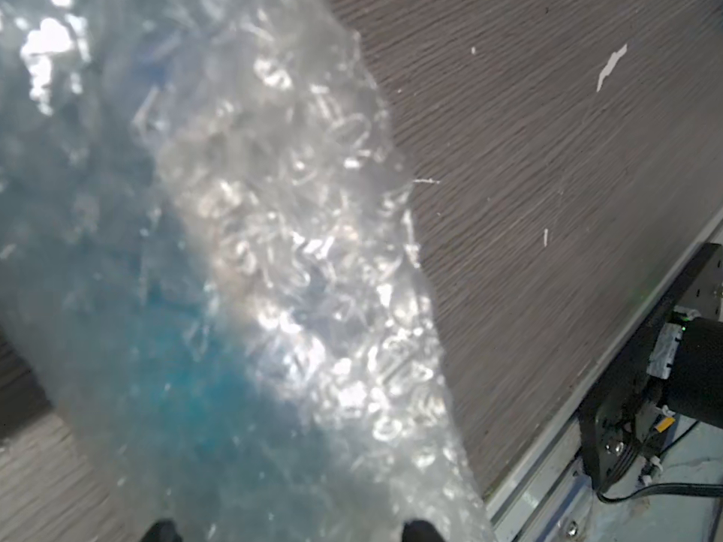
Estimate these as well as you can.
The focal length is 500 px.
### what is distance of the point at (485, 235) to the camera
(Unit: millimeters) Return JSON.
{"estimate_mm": 227}

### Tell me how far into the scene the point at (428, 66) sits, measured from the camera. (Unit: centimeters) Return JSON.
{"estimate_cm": 18.3}

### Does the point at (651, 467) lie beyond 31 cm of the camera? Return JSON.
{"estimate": true}

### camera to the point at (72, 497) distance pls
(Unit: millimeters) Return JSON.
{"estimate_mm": 117}

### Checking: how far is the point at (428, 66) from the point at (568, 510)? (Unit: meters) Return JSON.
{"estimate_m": 0.277}

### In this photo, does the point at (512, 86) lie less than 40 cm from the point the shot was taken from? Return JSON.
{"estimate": true}

